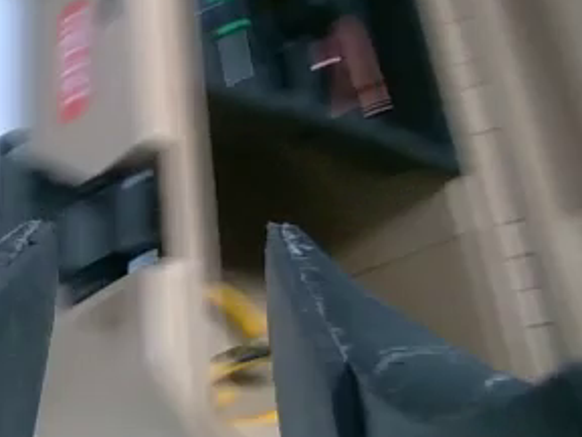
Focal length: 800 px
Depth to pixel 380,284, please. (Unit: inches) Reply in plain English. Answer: The distance from the camera to pixel 380,284 comes out to 20 inches.
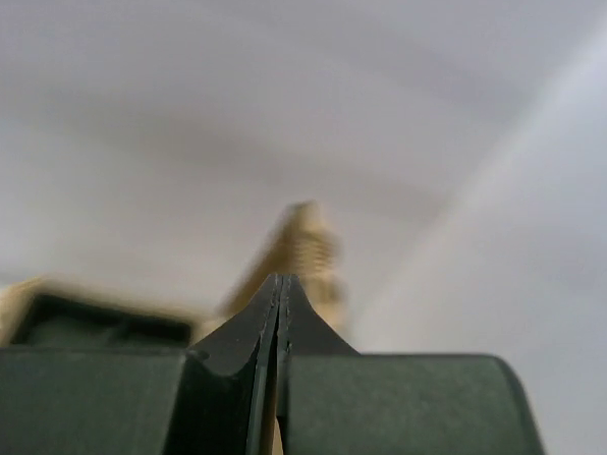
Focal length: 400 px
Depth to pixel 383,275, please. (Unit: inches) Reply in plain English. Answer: The distance from the camera to pixel 383,275 comes out to 30 inches.
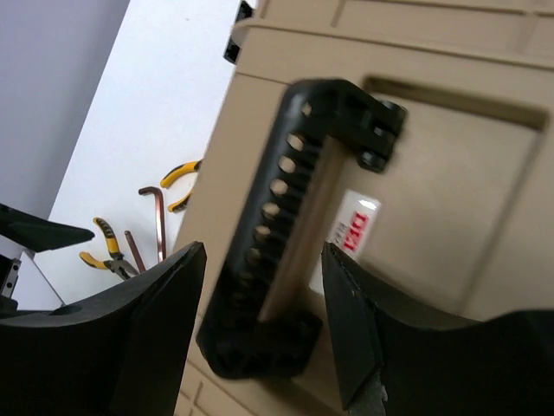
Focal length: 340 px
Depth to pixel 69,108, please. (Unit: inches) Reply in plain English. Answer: The distance from the camera to pixel 69,108 comes out to 27 inches.
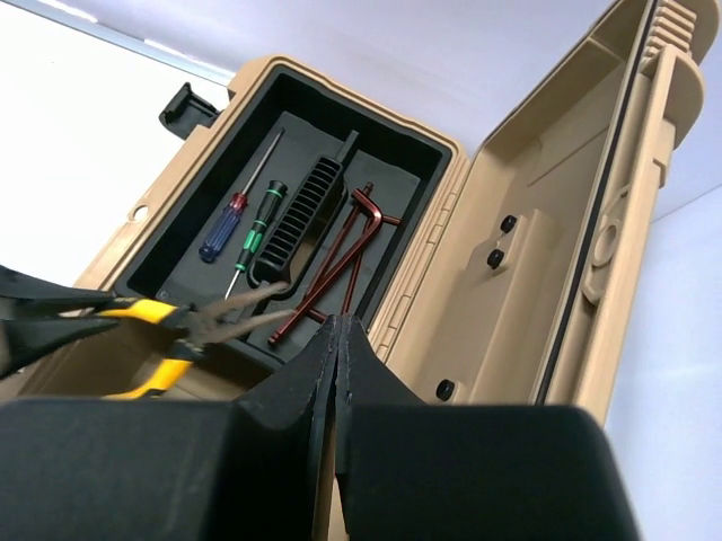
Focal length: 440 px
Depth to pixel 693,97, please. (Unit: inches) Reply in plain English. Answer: The distance from the camera to pixel 693,97 comes out to 8 inches.
